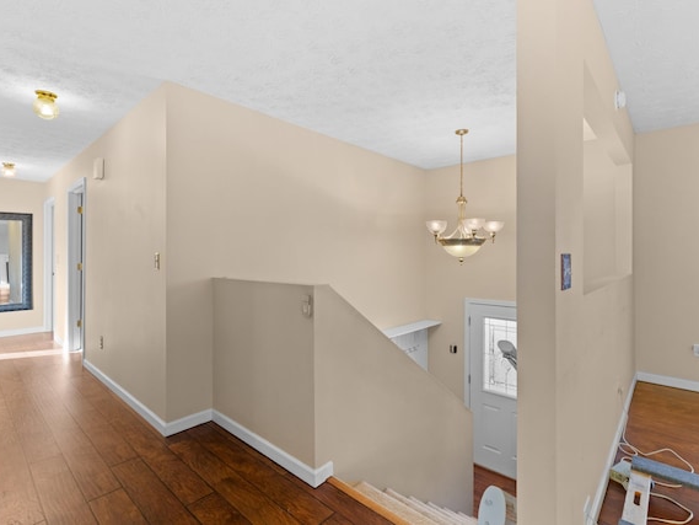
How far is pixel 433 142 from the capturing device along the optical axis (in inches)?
165

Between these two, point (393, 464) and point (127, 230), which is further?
point (127, 230)

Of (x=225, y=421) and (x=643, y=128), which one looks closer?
(x=225, y=421)

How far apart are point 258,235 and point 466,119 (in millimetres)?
2214

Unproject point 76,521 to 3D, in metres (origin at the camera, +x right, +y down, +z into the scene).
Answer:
(-1.30, 1.23, 1.81)

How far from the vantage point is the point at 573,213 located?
63.8 inches

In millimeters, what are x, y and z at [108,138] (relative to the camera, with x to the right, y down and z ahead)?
(-2290, -1182, 3612)

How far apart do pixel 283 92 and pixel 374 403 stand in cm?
240

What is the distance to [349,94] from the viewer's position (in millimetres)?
2967

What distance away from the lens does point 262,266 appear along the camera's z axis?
3.29 m

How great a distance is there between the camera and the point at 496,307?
192 inches

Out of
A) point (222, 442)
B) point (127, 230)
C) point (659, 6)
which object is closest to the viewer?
point (659, 6)

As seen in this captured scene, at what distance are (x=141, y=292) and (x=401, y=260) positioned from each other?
3242mm

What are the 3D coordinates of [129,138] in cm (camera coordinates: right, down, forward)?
(-184, -104, 318)

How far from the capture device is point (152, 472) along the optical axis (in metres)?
2.20

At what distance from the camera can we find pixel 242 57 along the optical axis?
2412mm

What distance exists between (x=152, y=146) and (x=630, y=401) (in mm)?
4661

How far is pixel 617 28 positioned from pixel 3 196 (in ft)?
25.2

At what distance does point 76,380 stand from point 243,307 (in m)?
2.38

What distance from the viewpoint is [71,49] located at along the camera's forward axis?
91.2 inches

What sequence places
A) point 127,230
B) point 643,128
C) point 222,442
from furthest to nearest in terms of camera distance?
point 643,128 → point 127,230 → point 222,442

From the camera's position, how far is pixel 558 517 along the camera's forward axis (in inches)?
54.7

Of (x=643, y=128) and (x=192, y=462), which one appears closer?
(x=192, y=462)
